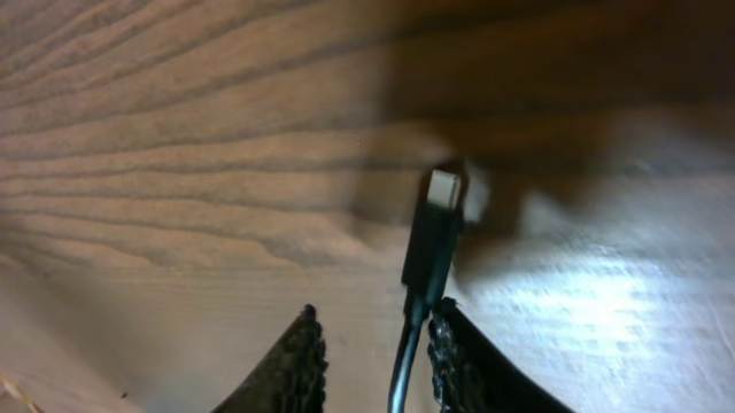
What is the true 3D distance from the surface at [346, 100] to the surface at [362, 119]? Answer in m.

approximately 0.006 meters

Next, the distance between the surface at [386, 33] and the surface at [190, 92]. Answer in m.

approximately 0.063 meters

Report the depth value at the surface at [67, 272]. Answer in m.

approximately 0.231 meters

Guess how far the surface at [326, 107] is from the lens. Answer in m.

approximately 0.091 meters

Depth to the surface at [386, 33], please. Answer in m.

approximately 0.077 meters

